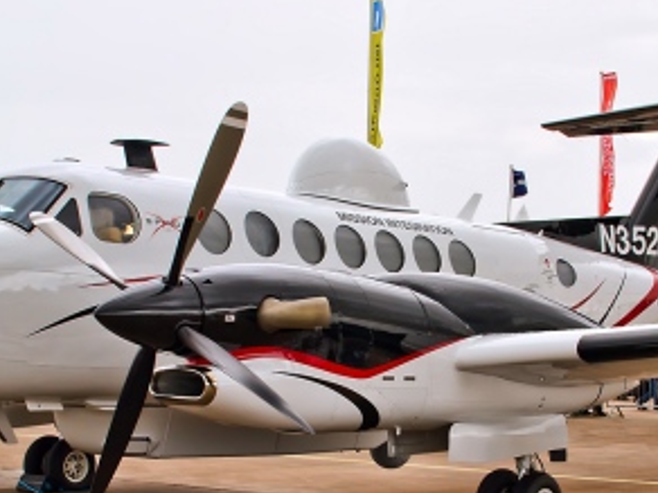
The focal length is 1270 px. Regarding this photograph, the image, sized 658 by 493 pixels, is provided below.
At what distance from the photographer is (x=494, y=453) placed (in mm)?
9734

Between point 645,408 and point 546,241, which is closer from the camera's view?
point 546,241

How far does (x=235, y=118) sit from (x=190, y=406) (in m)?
2.00

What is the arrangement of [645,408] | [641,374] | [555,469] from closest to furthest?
[641,374] < [555,469] < [645,408]

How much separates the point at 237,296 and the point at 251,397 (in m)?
0.70

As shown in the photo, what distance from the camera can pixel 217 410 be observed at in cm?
865

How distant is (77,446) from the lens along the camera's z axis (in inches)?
412

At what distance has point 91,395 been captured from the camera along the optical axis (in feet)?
36.0

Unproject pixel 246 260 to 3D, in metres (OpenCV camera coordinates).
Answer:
(-0.75, 0.13, 11.53)

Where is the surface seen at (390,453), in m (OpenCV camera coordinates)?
(0.50, 1.67, 10.13)

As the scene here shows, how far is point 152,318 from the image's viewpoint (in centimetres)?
841

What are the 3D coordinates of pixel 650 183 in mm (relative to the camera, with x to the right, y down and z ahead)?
(3975, -773, 15856)

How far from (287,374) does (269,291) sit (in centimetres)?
62

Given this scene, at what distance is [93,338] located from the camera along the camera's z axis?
35.1 ft

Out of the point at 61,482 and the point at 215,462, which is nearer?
the point at 61,482

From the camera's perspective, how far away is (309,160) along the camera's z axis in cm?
1342

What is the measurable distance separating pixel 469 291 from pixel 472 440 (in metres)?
1.24

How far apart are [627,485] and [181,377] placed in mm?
7807

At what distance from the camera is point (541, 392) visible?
10225 millimetres

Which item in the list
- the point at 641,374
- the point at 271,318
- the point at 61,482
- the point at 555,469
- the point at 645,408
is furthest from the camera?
the point at 645,408

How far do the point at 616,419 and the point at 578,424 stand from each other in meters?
1.54

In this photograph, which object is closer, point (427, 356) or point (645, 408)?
point (427, 356)

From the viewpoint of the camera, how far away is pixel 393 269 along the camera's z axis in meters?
12.8
